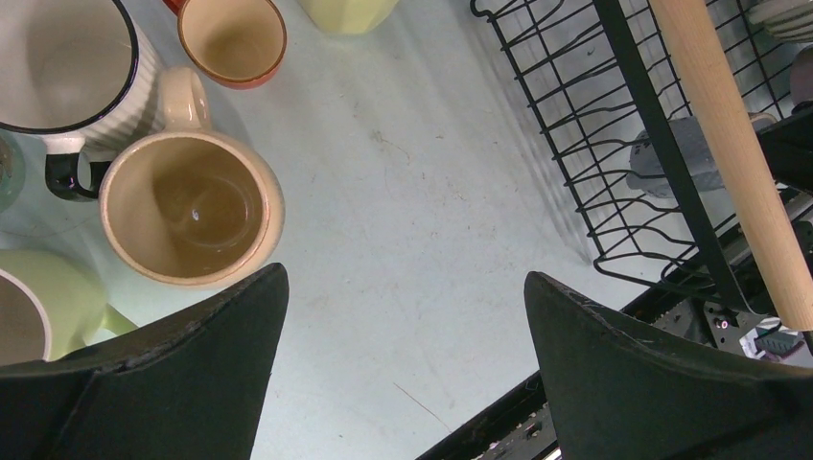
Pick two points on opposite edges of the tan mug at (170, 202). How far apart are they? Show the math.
True size ≈ 8.7 cm
Edges: (113, 248), (243, 145)
Size in pixels = √((243 − 113)² + (248 − 145)²) = 166 px
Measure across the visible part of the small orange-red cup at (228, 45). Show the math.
True size ≈ 6.3 cm
Edges: (182, 45), (286, 45)
Size in pixels = 286 − 182 = 104 px
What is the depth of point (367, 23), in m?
0.300
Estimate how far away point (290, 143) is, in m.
0.325
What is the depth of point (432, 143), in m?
0.361
